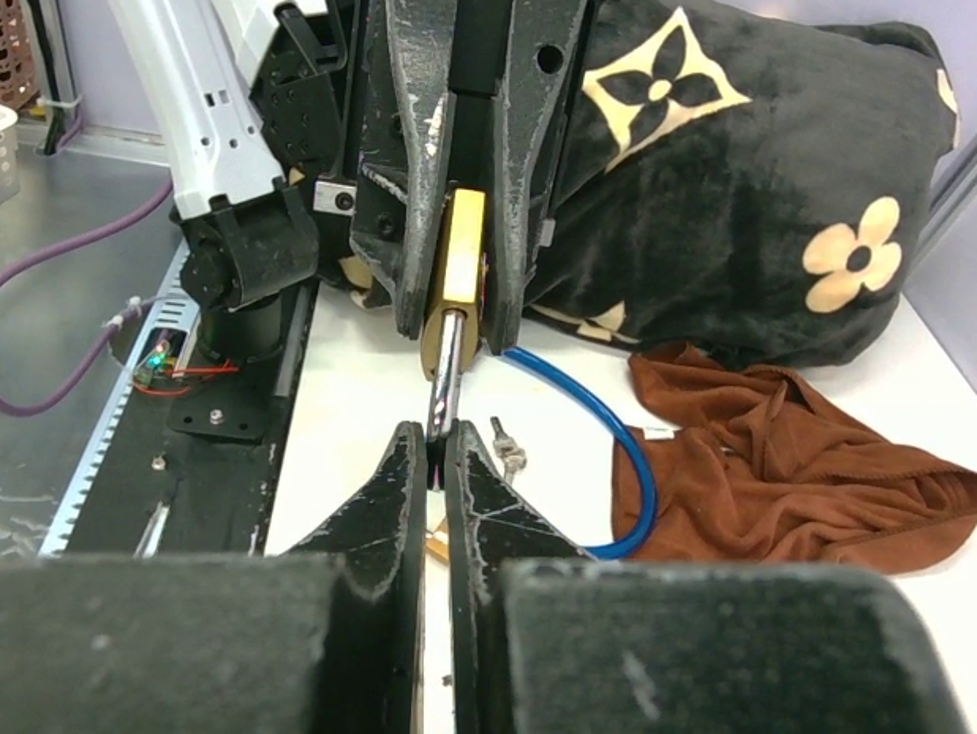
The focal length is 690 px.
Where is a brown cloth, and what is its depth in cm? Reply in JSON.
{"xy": [791, 488], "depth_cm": 55.3}
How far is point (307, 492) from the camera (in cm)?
48.5
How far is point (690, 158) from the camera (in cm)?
55.7
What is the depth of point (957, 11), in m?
0.683
